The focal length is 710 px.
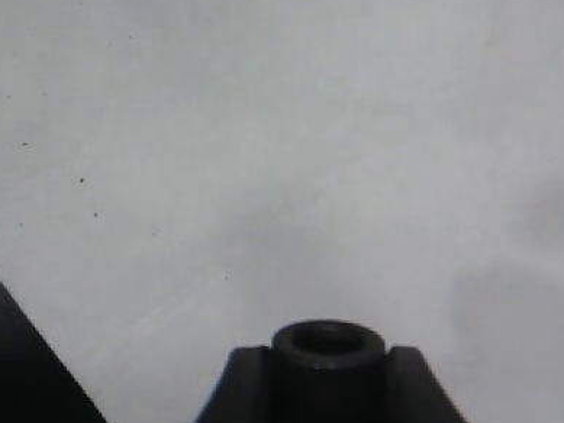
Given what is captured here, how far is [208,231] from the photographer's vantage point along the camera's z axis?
0.278 meters

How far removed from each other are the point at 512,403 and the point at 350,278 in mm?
81

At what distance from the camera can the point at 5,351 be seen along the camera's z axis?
278mm

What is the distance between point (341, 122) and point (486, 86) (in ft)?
0.195

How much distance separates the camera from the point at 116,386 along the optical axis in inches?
11.01

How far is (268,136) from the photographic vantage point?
0.910ft

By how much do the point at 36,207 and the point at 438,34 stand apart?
0.168 m

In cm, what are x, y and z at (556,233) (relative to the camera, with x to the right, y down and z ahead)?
(10.9, 0.9, 28.0)

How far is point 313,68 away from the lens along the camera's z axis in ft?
0.908

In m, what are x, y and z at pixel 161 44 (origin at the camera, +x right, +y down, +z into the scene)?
(-0.046, -0.064, 0.276)

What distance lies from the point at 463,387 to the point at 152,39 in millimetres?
181

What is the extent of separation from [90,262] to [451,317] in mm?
141

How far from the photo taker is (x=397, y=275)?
28.0 centimetres

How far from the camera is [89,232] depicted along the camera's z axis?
278 millimetres

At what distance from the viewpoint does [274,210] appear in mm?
279

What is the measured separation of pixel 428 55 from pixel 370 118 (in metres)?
0.034

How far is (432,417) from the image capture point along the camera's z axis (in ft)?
0.303

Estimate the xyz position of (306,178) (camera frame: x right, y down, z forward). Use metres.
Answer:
(0.010, -0.013, 0.278)
